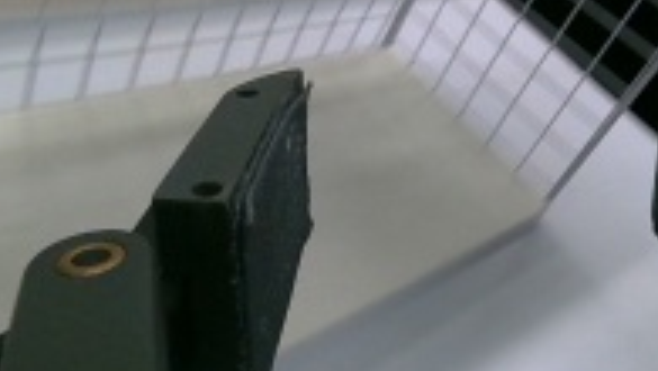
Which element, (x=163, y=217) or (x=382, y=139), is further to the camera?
(x=382, y=139)

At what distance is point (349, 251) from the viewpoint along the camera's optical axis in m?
0.357

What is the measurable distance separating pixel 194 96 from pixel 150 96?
2.3cm

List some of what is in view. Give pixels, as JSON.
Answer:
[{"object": "basket", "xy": [642, 35]}]

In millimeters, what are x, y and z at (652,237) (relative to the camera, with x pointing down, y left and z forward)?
(36, -217, 474)

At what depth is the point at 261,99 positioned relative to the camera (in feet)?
0.317

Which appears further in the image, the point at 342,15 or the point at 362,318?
the point at 342,15

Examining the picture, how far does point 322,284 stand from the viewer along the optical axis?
0.338 meters

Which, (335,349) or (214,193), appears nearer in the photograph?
(214,193)

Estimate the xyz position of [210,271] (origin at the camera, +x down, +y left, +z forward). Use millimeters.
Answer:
(8, 11, 76)

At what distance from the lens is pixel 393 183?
40.3cm

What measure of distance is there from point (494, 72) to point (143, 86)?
0.897 feet

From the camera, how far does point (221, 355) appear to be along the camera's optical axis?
7.9 centimetres

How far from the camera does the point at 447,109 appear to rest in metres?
0.479

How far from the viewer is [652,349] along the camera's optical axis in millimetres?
401

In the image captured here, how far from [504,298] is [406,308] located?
2.41 inches

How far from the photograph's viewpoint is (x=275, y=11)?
484 mm

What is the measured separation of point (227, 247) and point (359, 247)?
11.34 inches
